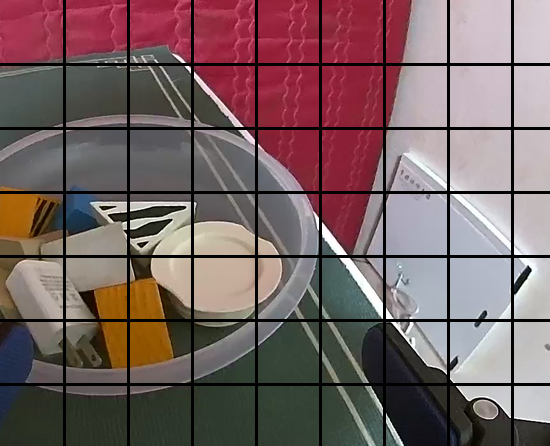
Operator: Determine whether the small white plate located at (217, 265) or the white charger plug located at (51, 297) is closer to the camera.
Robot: the white charger plug
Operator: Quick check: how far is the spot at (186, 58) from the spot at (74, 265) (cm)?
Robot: 48.7 centimeters
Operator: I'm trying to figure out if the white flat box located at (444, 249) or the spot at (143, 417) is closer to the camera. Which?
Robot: the spot at (143, 417)
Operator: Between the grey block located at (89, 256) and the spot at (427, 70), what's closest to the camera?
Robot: the grey block located at (89, 256)
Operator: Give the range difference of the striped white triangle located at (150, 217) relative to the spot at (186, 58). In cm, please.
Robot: -37.2 centimeters
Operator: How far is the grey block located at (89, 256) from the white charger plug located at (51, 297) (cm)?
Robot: 3.1 centimeters
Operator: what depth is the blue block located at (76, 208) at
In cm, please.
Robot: 21.4 centimeters
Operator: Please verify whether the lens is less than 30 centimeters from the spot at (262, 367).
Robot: yes
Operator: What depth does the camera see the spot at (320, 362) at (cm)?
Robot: 19.7 centimeters
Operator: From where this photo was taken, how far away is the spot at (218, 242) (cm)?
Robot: 21.4 centimeters
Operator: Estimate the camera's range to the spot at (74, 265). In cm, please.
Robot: 17.7 centimeters
